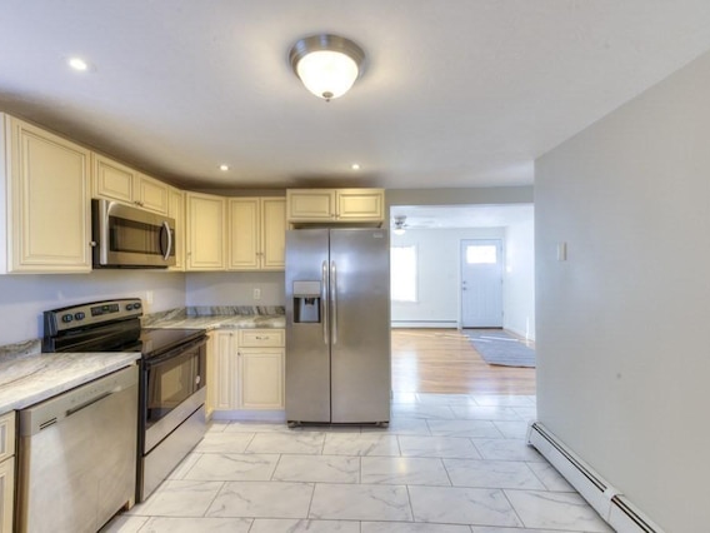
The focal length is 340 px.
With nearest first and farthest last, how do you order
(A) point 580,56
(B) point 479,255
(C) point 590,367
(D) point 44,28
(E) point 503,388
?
(D) point 44,28 < (A) point 580,56 < (C) point 590,367 < (E) point 503,388 < (B) point 479,255

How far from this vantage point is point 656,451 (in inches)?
67.0

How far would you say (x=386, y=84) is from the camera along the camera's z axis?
5.35 ft

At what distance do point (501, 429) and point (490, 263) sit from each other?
17.7ft

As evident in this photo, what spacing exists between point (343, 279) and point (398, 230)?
428cm

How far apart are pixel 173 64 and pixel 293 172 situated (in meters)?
1.67

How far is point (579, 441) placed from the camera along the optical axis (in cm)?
229

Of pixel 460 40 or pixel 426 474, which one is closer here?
pixel 460 40

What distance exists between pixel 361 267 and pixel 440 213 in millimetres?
3172

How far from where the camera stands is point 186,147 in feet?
8.00

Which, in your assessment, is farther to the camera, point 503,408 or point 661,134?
point 503,408

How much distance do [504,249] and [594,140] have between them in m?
6.02

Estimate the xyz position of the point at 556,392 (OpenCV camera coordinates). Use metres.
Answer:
(1.48, 0.92, 2.58)

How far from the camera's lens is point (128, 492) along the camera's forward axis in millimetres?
1925

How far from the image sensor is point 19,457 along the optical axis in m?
1.33

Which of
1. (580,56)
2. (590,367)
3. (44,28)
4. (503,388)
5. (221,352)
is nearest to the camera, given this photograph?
(44,28)

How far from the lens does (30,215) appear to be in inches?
66.6

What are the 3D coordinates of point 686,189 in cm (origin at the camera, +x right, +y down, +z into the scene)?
(144, -33, 154)

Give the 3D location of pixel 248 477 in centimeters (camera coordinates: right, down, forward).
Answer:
(-72, 142, 231)

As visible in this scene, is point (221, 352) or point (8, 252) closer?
point (8, 252)

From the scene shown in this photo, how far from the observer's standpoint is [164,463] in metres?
2.24

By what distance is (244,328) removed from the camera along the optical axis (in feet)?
10.3

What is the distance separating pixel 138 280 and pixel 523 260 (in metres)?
6.50
